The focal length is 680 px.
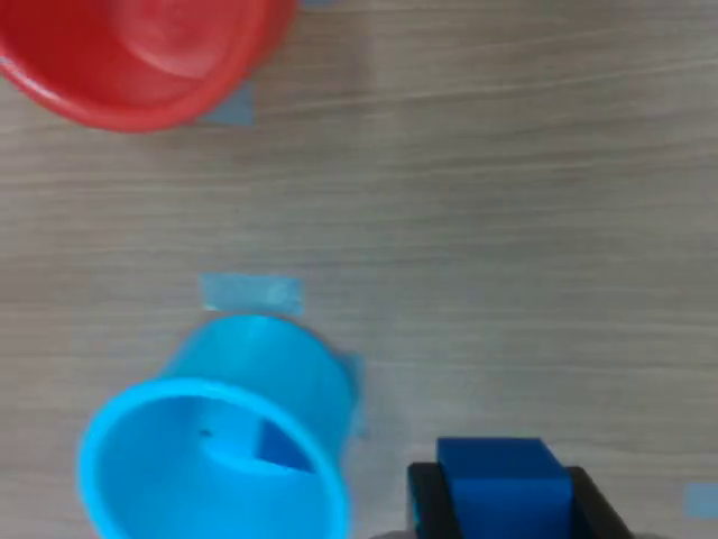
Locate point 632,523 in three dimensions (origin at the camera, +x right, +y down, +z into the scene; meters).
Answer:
(0.125, 0.115, 0.315)

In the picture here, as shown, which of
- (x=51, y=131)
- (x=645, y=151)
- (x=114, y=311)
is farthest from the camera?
(x=114, y=311)

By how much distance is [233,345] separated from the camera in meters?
0.268

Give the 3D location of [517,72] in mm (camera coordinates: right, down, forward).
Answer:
(58, -72, 250)

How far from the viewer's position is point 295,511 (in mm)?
290

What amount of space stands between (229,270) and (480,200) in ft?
0.363

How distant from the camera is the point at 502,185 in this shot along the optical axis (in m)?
0.266

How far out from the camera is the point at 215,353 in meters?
0.261

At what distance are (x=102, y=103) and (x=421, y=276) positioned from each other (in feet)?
0.460

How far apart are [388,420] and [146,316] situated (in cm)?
12.0

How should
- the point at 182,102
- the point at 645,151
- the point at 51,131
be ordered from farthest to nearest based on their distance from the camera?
the point at 51,131 > the point at 645,151 > the point at 182,102

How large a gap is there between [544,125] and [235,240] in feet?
0.436

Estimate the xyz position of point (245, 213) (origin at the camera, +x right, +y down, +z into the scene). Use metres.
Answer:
(-0.047, -0.024, 0.285)

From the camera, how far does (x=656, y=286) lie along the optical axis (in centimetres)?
27.2

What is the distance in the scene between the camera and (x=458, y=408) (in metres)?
0.306

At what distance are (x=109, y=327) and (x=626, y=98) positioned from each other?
9.33 inches

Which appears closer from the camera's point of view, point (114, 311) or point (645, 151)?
point (645, 151)

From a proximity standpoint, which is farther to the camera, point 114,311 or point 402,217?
point 114,311

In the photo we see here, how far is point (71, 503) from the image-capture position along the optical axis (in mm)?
360

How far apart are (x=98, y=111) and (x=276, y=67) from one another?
0.082m

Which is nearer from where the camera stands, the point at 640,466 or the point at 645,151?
the point at 645,151

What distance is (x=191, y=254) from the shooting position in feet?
0.970

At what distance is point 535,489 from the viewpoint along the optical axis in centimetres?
14.0
